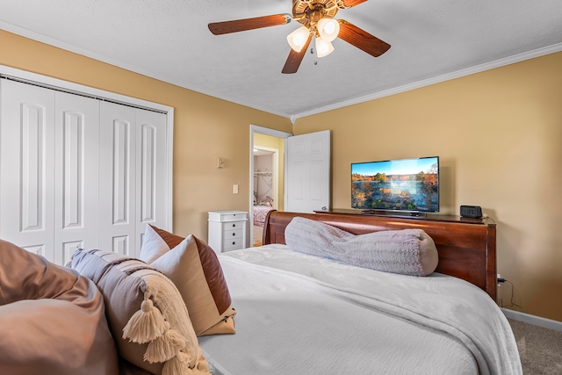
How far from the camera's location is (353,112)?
3693 millimetres

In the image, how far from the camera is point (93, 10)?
6.19 feet

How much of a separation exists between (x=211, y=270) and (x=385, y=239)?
1133 mm

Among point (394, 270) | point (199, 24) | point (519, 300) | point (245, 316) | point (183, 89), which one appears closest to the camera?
point (245, 316)

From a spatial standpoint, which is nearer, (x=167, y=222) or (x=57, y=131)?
(x=57, y=131)

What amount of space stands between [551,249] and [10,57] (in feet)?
15.8

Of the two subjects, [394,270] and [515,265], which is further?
[515,265]

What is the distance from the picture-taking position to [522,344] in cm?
205

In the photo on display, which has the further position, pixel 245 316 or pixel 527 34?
pixel 527 34

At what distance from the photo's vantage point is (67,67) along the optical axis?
7.66 ft

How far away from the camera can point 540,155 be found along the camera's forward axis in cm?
237

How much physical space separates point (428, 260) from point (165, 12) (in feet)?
7.91

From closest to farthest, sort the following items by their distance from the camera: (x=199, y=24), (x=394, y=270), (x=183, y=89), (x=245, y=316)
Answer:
(x=245, y=316), (x=394, y=270), (x=199, y=24), (x=183, y=89)

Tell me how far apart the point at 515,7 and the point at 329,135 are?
7.47 feet

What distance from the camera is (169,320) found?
1.98ft

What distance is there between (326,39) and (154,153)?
2.16m

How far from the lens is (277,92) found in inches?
135

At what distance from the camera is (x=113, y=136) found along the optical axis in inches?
102

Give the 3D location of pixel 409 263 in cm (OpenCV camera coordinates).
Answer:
(73, 43, 149)

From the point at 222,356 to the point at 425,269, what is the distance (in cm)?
122

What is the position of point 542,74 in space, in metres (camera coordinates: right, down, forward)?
(2.38, -1.03, 2.38)

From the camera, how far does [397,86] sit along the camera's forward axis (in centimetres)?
319

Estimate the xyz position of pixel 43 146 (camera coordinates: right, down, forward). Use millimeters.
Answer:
(-2005, -348, 2205)
